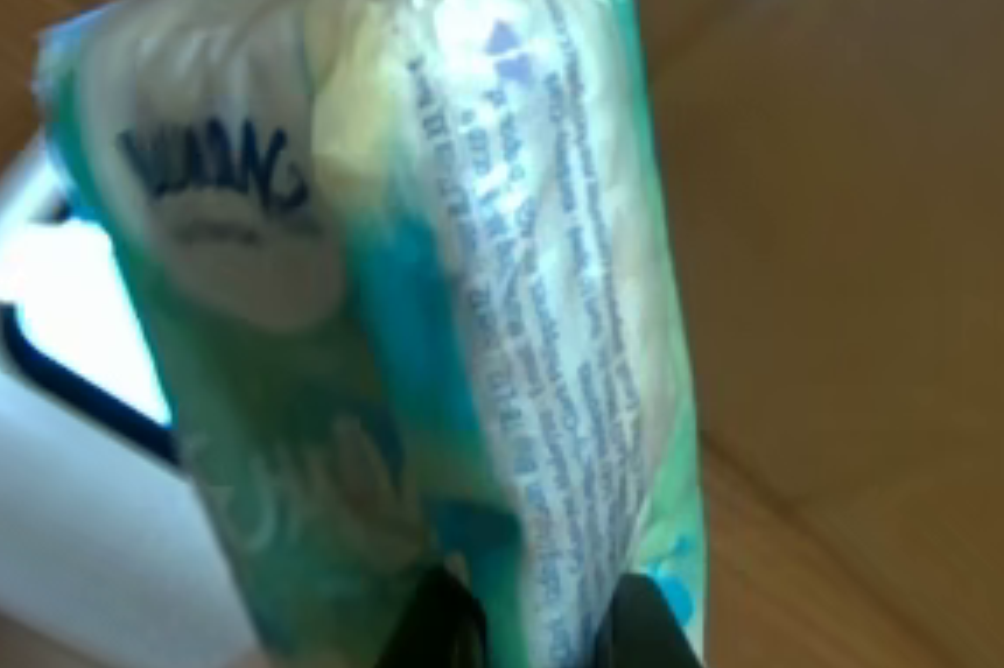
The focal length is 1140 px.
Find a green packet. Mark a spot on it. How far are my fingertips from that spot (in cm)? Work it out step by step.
Where the fingertips would meet: pixel (571, 631), depth ≈ 9.5 cm
Green packet: pixel (355, 138), depth ≈ 7.1 cm
Ahead = object depth - fingertip depth = 7.1 - 9.5 = -2.4 cm
Right of the fingertips ≈ -1.4 cm
Down from the fingertips ≈ -4.0 cm
Total distance = sqrt(ahead^2 + right^2 + down^2) = sqrt((-2.4)^2 + (-1.4)^2 + (-4.0)^2) = 4.9 cm
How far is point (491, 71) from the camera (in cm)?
7.6
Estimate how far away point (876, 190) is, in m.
0.30
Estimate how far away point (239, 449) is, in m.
0.10
